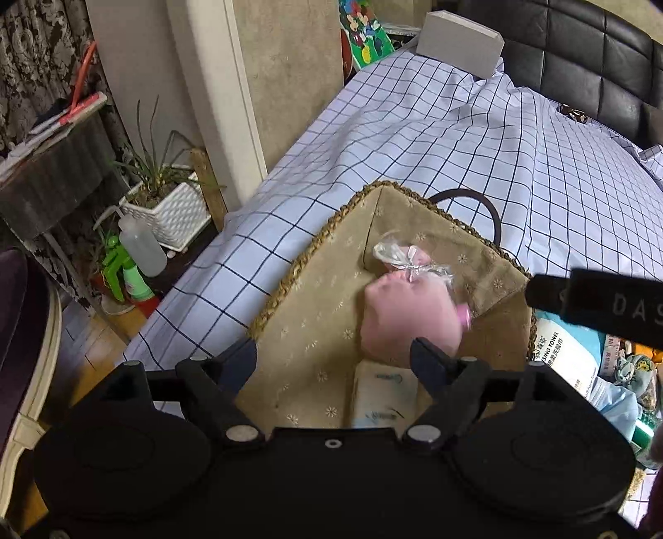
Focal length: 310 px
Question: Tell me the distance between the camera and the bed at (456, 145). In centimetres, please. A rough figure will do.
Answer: 45

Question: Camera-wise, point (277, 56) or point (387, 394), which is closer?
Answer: point (387, 394)

